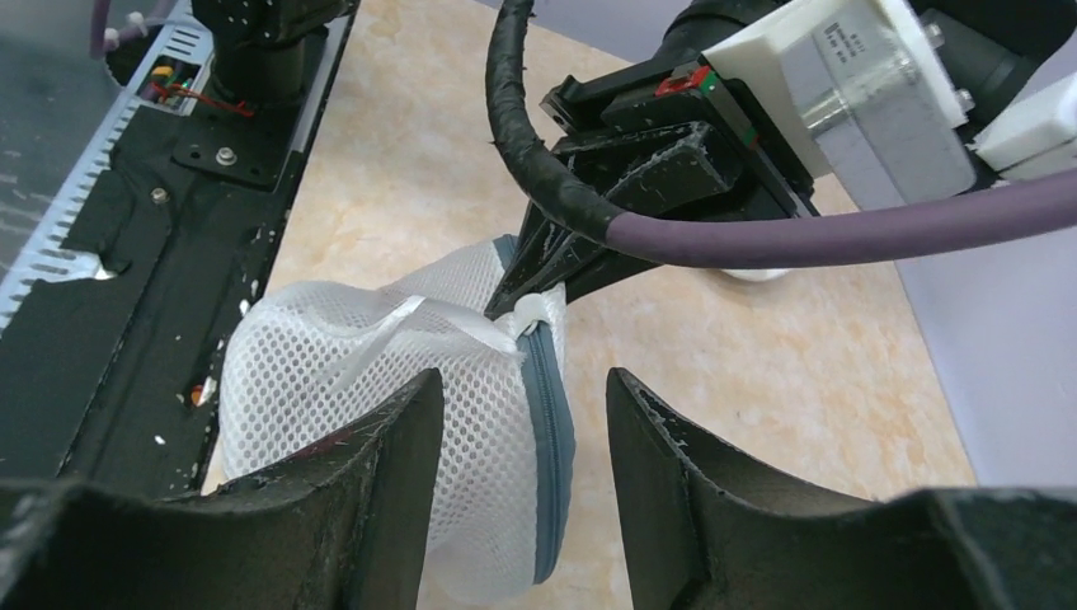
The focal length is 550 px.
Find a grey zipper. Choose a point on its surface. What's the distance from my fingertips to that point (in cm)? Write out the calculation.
Where the fingertips would meet: pixel (524, 385), depth ≈ 14.9 cm
Grey zipper: pixel (551, 416), depth ≈ 18.5 cm
Ahead = object depth - fingertip depth = 18.5 - 14.9 = 3.6 cm
Right of the fingertips ≈ 0.8 cm
Down from the fingertips ≈ 1.6 cm
Total distance = √(ahead² + right² + down²) = √(3.6² + 0.8² + 1.6²) = 4.0 cm
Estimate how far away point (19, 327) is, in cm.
30.7
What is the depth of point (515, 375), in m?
0.192
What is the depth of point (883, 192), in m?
0.128
